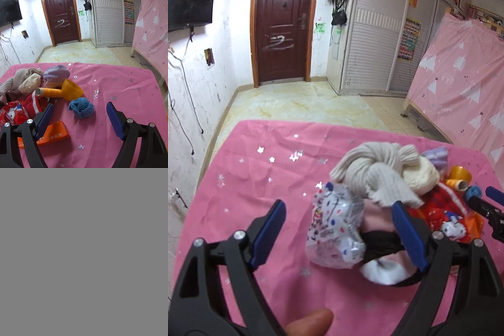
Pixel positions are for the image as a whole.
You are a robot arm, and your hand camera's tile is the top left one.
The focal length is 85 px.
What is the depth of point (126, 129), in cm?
6.3
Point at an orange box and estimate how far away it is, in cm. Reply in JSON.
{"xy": [54, 136], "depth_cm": 9.5}
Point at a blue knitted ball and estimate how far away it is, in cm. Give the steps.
Location: (81, 109)
Opposite edges: (73, 100), (90, 116)
Size in the image = sqrt((90 - 73)^2 + (116 - 100)^2) = 23 px
Real size ≈ 3.5 cm
Distance = focal length * real size / size in the image = 85 * 3.5 / 23 = 12.9 cm
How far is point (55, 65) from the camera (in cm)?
25.2
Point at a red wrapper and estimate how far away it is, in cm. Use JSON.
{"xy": [12, 114], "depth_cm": 9.7}
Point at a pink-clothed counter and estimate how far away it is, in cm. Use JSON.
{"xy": [127, 85], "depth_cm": 16.5}
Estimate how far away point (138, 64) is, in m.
1.380
